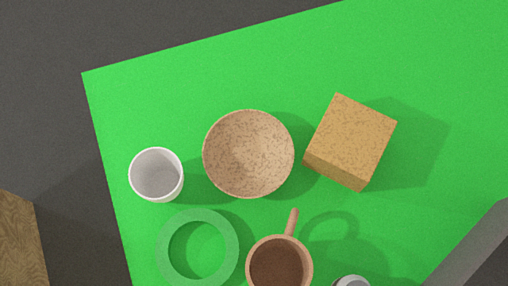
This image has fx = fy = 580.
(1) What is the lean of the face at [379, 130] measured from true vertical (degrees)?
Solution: 90 deg
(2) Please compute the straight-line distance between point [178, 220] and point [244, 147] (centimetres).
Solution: 13.8 centimetres
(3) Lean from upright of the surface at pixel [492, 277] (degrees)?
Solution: 90 deg
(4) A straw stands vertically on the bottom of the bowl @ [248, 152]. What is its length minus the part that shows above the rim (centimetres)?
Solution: 4.0 centimetres
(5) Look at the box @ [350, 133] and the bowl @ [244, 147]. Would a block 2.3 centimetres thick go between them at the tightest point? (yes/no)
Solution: no
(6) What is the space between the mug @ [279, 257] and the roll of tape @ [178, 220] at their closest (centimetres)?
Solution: 1.4 centimetres
